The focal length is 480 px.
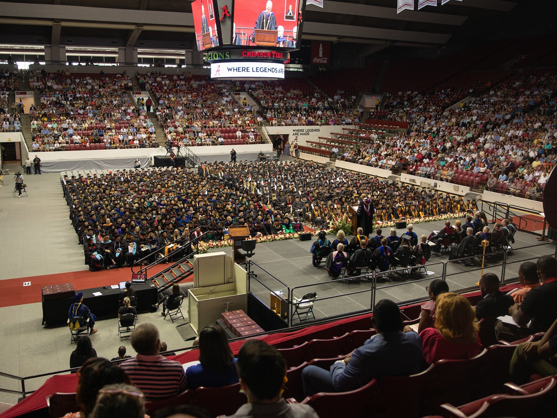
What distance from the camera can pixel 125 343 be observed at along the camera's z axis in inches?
434

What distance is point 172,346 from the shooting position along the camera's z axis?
10.8 m

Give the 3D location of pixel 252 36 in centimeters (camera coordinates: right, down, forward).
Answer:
(-112, -723, 2008)

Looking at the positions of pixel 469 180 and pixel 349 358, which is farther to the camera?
pixel 469 180

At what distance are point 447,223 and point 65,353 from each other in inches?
409

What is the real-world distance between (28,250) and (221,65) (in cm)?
1103

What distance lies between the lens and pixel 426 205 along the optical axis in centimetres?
2157

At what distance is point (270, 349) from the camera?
2768mm

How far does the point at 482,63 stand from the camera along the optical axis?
41.9 meters

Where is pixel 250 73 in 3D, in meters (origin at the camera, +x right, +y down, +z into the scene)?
(-1.24, -5.92, 21.01)

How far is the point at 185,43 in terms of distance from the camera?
4544 centimetres

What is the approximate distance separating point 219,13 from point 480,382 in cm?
1859

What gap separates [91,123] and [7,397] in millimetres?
30350

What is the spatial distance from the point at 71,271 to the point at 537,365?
14056 mm

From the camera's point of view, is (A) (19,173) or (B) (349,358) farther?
(A) (19,173)

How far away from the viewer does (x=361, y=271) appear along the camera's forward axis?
1224 cm

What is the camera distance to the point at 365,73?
163 ft

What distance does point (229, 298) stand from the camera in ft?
38.0

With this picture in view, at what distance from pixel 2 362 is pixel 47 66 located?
36.6m

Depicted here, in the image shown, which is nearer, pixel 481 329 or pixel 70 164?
pixel 481 329

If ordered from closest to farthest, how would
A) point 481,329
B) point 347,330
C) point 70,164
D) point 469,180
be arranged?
point 481,329, point 347,330, point 469,180, point 70,164

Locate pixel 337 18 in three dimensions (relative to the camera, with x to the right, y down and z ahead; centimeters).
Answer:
(471, -1517, 3846)

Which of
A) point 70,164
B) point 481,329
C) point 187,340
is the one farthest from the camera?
point 70,164
